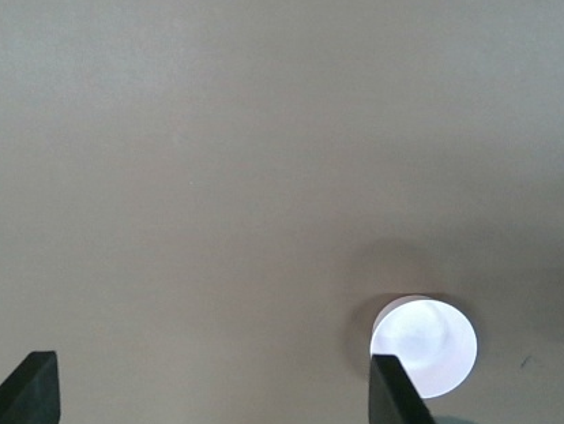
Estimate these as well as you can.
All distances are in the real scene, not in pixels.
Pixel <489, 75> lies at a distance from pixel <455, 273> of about 8.9 inches.
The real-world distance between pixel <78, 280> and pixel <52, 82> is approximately 9.2 inches.
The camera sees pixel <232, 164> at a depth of 23.4 inches.
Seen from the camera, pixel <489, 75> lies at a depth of 22.9 inches.
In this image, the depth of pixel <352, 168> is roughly 23.6 inches.
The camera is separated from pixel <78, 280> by 24.5 inches.
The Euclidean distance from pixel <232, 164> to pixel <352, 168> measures 5.3 inches.
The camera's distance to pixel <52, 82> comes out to 22.4 inches.
